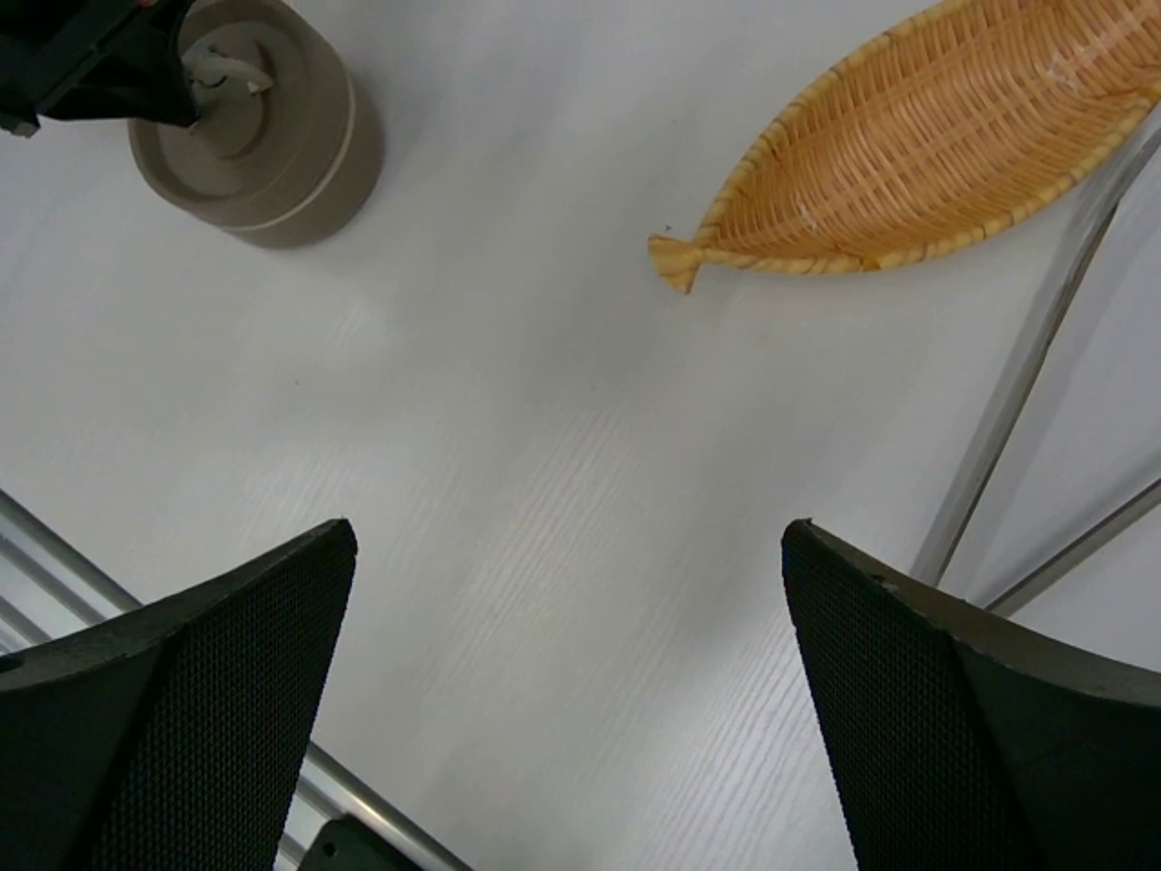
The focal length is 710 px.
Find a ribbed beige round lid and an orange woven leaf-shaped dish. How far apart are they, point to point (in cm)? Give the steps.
Ribbed beige round lid: at (276, 167), depth ~ 34.7 cm
Orange woven leaf-shaped dish: at (982, 107), depth ~ 32.7 cm
Offset in the image plane ~ 33.7 cm
Depth offset = 34.7 - 32.7 = 2.0 cm
Total distance = sqrt(offset in the image plane**2 + depth offset**2) = sqrt(33.7**2 + 2.0**2) = 33.8 cm
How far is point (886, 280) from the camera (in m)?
0.340
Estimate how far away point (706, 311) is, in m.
0.356
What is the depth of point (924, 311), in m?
0.335
